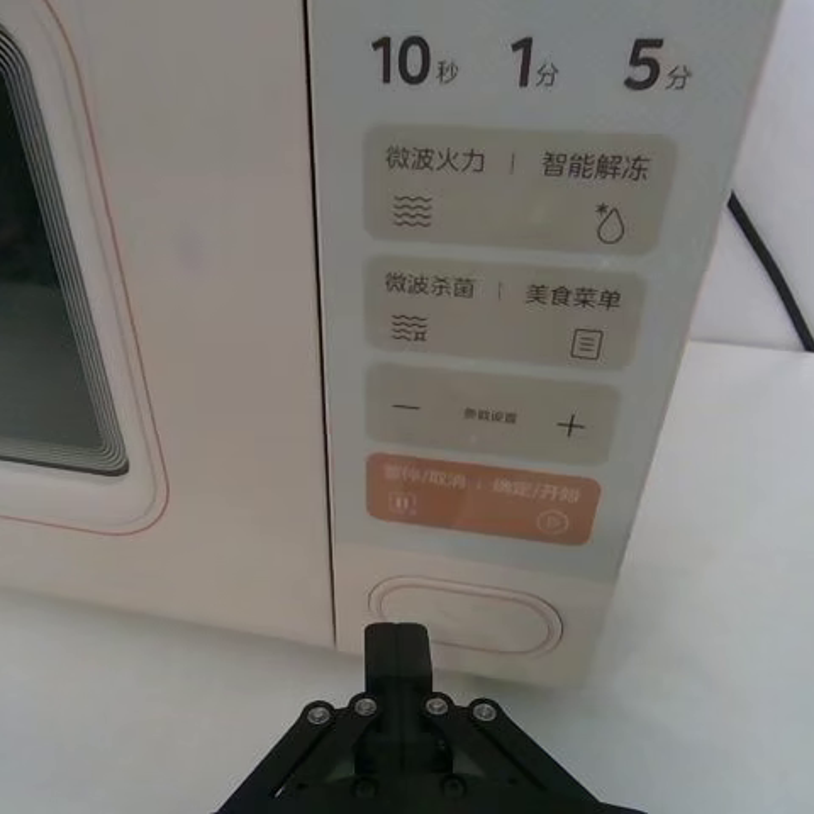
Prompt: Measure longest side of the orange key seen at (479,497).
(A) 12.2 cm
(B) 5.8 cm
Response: B

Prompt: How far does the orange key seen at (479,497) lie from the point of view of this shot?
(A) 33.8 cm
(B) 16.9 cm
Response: B

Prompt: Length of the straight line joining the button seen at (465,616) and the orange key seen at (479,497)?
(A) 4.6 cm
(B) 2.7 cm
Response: A

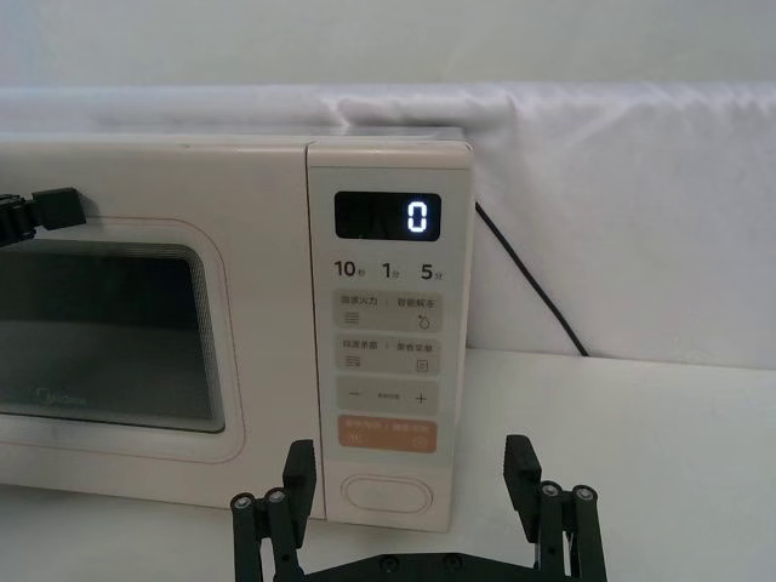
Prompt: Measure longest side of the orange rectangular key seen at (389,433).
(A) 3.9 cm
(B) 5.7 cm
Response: B

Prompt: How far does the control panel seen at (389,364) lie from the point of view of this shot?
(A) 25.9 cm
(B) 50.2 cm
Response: A

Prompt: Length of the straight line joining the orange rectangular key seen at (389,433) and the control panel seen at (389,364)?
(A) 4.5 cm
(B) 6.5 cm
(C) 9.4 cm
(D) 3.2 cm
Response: A

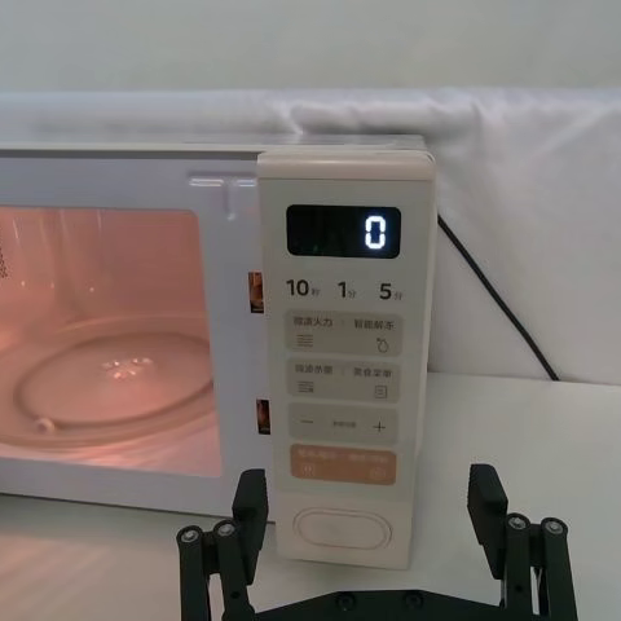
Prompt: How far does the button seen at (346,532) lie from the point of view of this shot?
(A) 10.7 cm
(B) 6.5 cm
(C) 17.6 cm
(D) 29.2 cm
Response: D

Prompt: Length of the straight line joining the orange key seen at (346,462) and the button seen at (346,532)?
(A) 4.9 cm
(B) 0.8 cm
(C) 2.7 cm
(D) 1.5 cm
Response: A

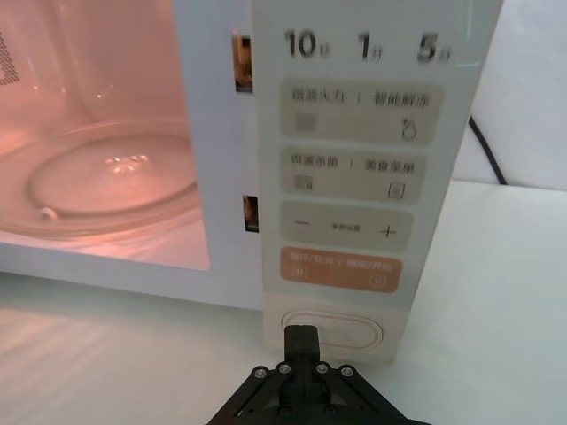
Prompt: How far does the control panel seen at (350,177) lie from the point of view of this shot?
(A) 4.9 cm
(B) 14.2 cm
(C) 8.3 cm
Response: B

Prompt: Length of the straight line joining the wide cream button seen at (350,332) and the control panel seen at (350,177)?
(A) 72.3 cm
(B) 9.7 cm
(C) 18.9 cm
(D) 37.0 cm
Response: B

